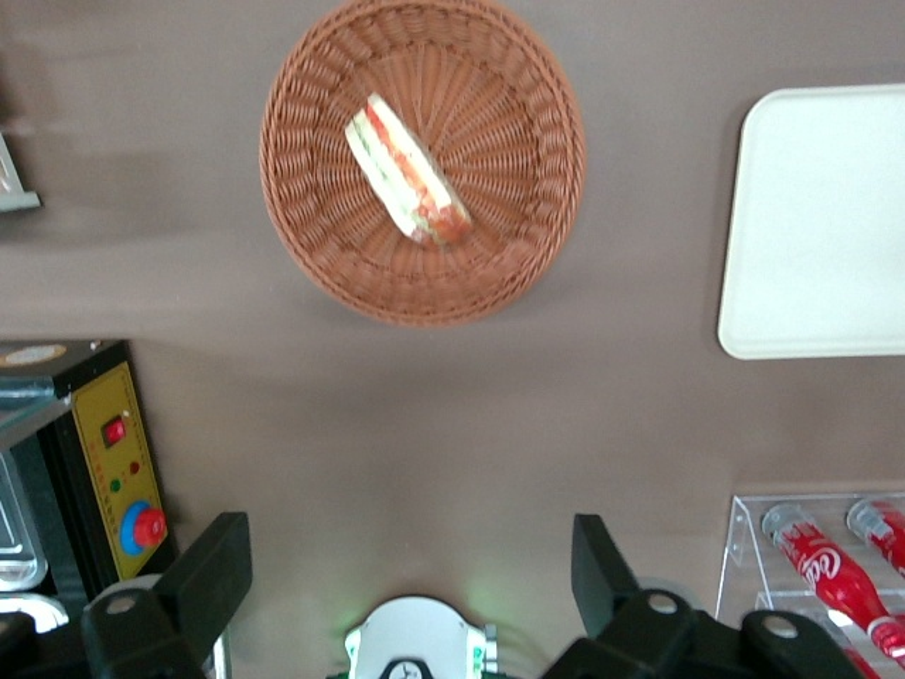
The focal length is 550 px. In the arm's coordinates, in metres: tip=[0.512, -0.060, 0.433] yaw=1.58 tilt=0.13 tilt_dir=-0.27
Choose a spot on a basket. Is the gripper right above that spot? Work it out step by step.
Basket: pixel (328, 270)
Where the gripper would land: (455, 283)
Offset right in the image ≈ -0.124 m
Offset up in the image ≈ 0.017 m
Image right, in the arm's axes = (cos(yaw), sin(yaw)) = (cos(1.58), sin(1.58)) = (-0.009, 1.000)
Image up, in the arm's axes = (-sin(yaw), cos(yaw)) = (-1.000, -0.009)
Move = offset right × image right + offset up × image up = -0.124 × (-0.009, 1.000) + 0.017 × (-1.000, -0.009) = (-0.016, -0.124) m
Goal = tip + move = (0.512, -0.060) + (-0.016, -0.124) = (0.496, -0.184) m
Distance to move = √((-0.016)² + (-0.124)²) = 0.125 m
Lined up (within 0.02 m)? 0.125 ≥ 0.02, so no
